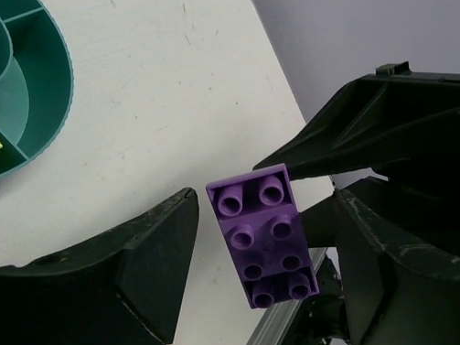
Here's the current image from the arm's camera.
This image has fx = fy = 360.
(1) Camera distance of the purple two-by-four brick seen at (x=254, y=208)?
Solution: 0.140m.
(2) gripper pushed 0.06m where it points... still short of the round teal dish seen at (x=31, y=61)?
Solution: Yes.
